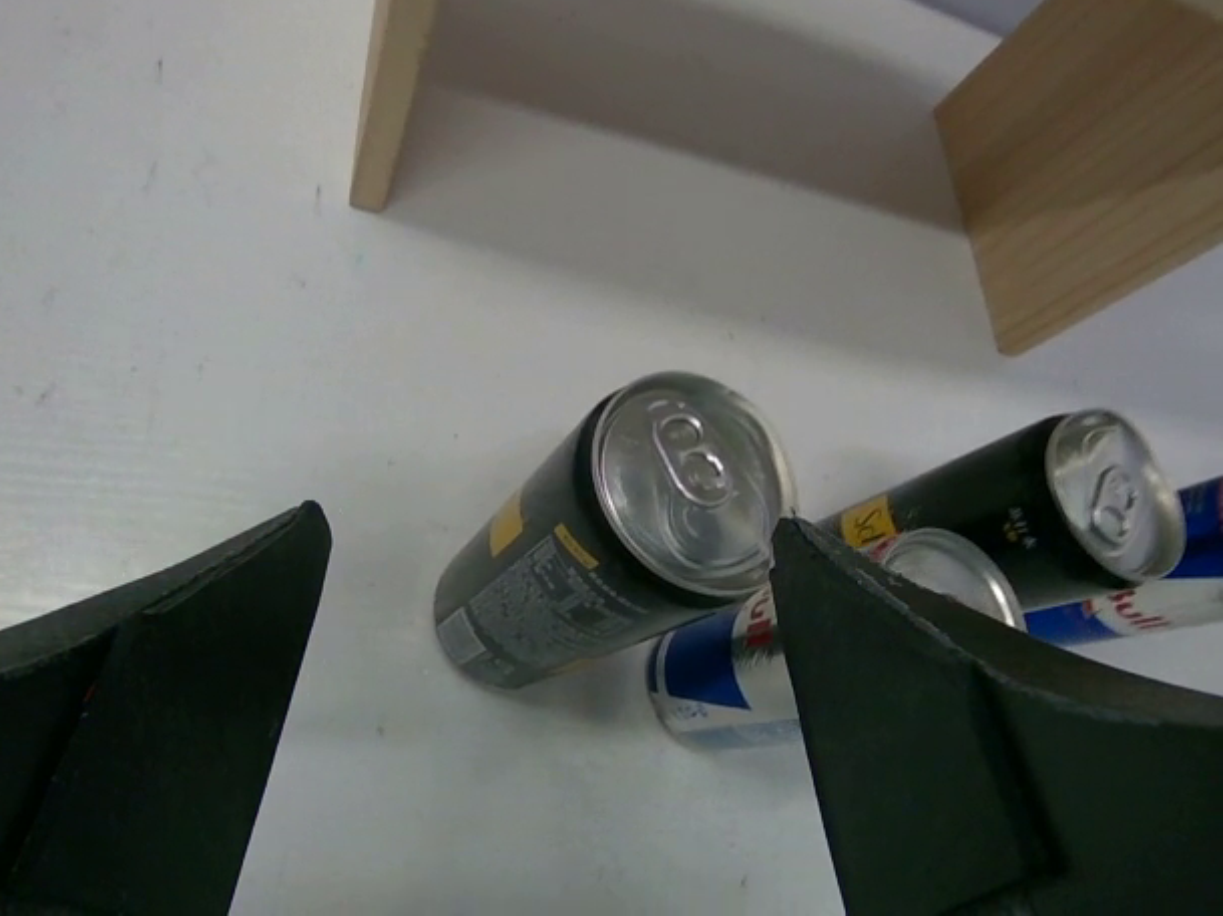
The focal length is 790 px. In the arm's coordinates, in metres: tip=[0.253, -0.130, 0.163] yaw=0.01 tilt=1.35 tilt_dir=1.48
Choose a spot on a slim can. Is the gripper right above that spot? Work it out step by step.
Slim can: at (721, 690)
Going straight down, the gripper lands at: (391, 663)
Error right in the image ≈ 0.100 m
Error up in the image ≈ -0.010 m
Image right, in the arm's axes = (cos(yaw), sin(yaw)) = (cos(0.01), sin(0.01)) = (1.000, 0.010)
Image up, in the arm's axes = (-sin(yaw), cos(yaw)) = (-0.010, 1.000)
Move = error right × image right + error up × image up = 0.100 × (1.000, 0.010) + (-0.010) × (-0.010, 1.000) = (0.100, -0.009) m
New position = tip + move = (0.253, -0.130) + (0.100, -0.009) = (0.353, -0.139) m
Distance to move = √(0.100² + (-0.009)²) = 0.100 m
Lined up (within 0.02 m)? 0.100 ≥ 0.02, so no
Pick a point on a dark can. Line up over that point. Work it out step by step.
Dark can: at (641, 529)
Going straight down, the gripper lands at: (391, 663)
Error right in the image ≈ 0.025 m
Error up in the image ≈ 0.007 m
Image right, in the arm's axes = (cos(yaw), sin(yaw)) = (cos(0.01), sin(0.01)) = (1.000, 0.010)
Image up, in the arm's axes = (-sin(yaw), cos(yaw)) = (-0.010, 1.000)
Move = error right × image right + error up × image up = 0.025 × (1.000, 0.010) + 0.007 × (-0.010, 1.000) = (0.025, 0.007) m
New position = tip + move = (0.253, -0.130) + (0.025, 0.007) = (0.278, -0.123) m
Distance to move = √(0.025² + 0.007²) = 0.026 m
Already lined up (within 0.02 m)? 0.026 ≥ 0.02, so no
